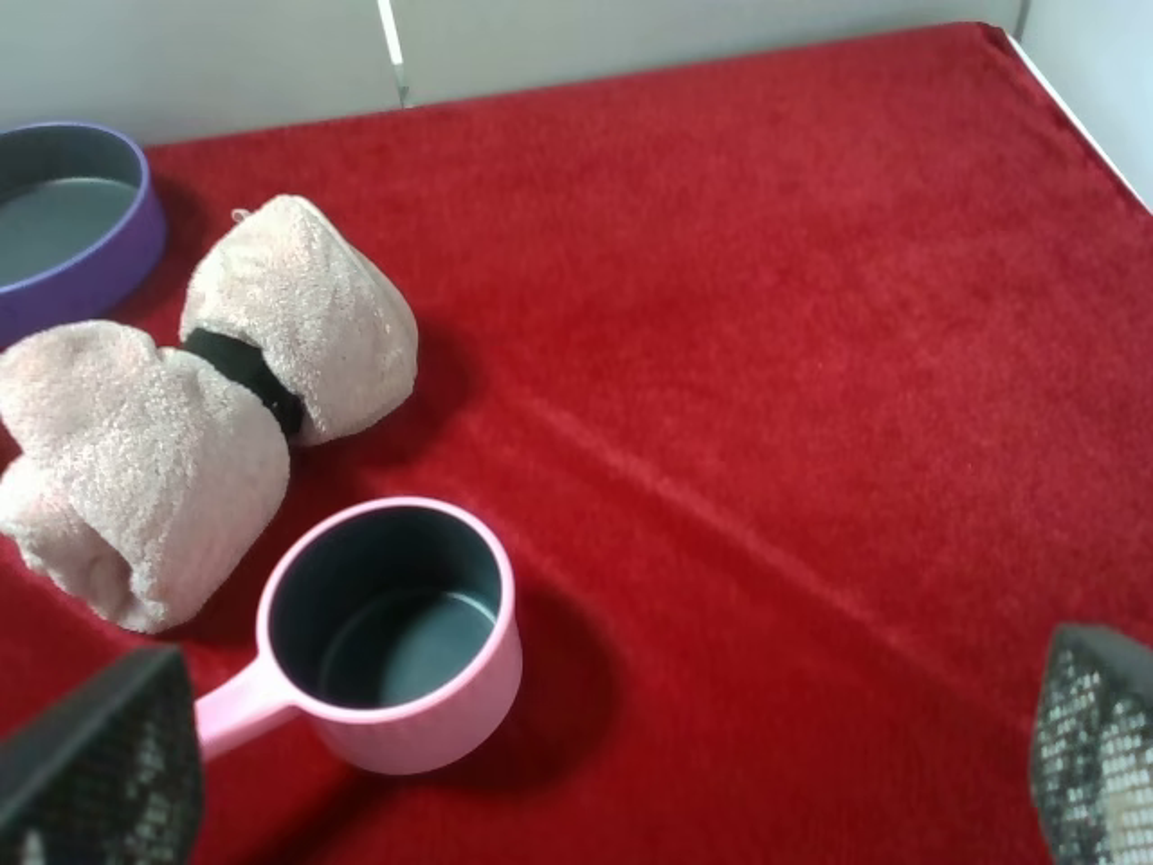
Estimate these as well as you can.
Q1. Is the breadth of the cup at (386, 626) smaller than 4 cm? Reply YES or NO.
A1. NO

